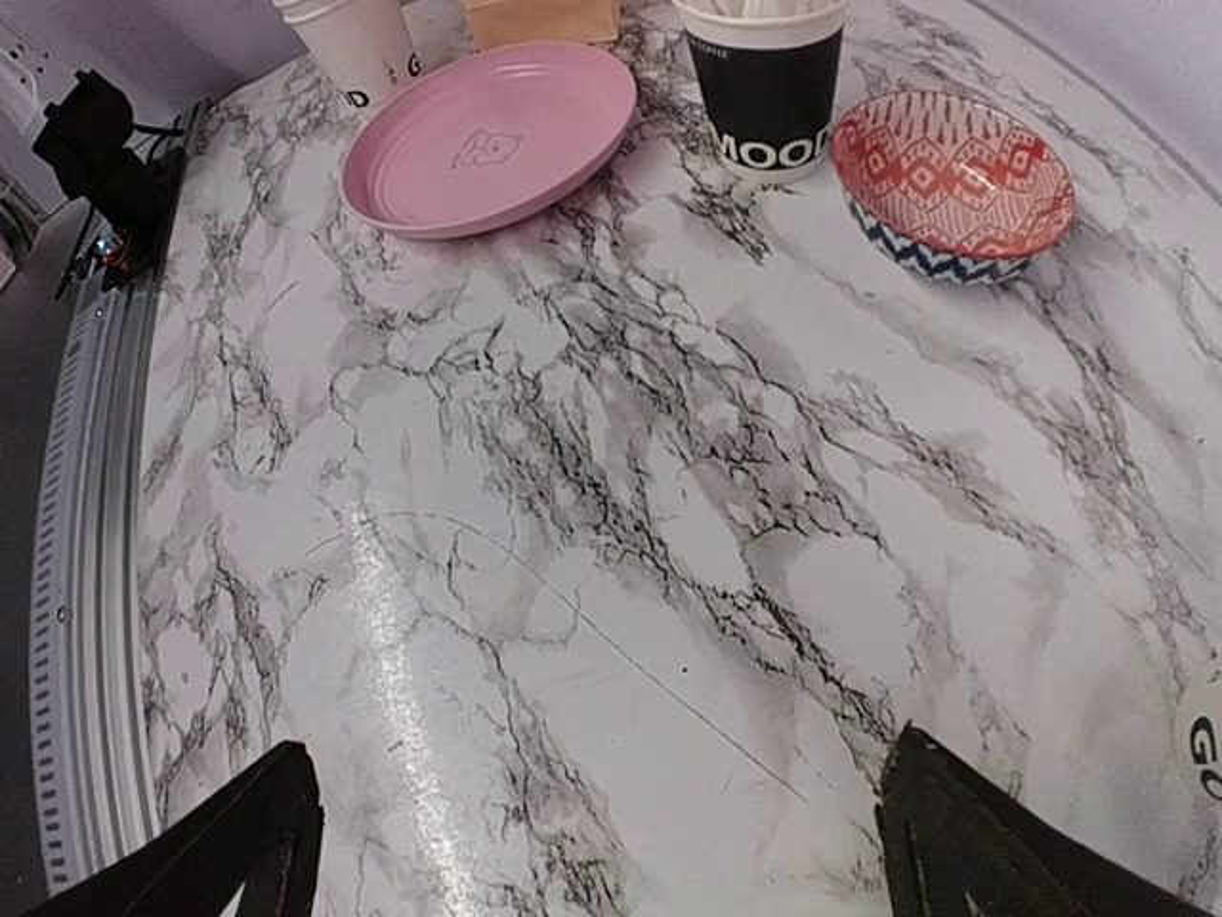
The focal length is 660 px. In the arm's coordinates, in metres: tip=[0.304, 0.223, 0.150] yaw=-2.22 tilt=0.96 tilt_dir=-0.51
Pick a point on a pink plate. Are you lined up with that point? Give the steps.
Pink plate: pixel (503, 132)
Going straight down, the gripper lands at: (674, 782)
Error right in the picture ≈ -0.085 m
Error up in the picture ≈ 0.380 m
Picture right, in the arm's axes = (cos(yaw), sin(yaw)) = (cos(-2.22), sin(-2.22)) = (-0.605, -0.797)
Picture up, in the arm's axes = (-sin(yaw), cos(yaw)) = (0.797, -0.605)
Move = error right × picture right + error up × picture up = -0.085 × (-0.605, -0.797) + 0.380 × (0.797, -0.605) = (0.354, -0.162) m
New position = tip + move = (0.304, 0.223) + (0.354, -0.162) = (0.658, 0.061) m
Length of the move = √(0.354² + (-0.162)²) = 0.389 m
Lined up (within 0.02 m)? 0.389 ≥ 0.02, so no
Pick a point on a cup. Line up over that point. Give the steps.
Cup: pixel (766, 71)
Going straight down, the gripper lands at: (674, 782)
Error right in the picture ≈ 0.071 m
Error up in the picture ≈ 0.280 m
Picture right, in the arm's axes = (cos(yaw), sin(yaw)) = (cos(-2.22), sin(-2.22)) = (-0.605, -0.797)
Picture up, in the arm's axes = (-sin(yaw), cos(yaw)) = (0.797, -0.605)
Move = error right × picture right + error up × picture up = 0.071 × (-0.605, -0.797) + 0.280 × (0.797, -0.605) = (0.180, -0.226) m
New position = tip + move = (0.304, 0.223) + (0.180, -0.226) = (0.484, -0.003) m
Length of the move = √(0.180² + (-0.226)²) = 0.289 m
Lined up before the move (within 0.02 m)? 0.289 ≥ 0.02, so no
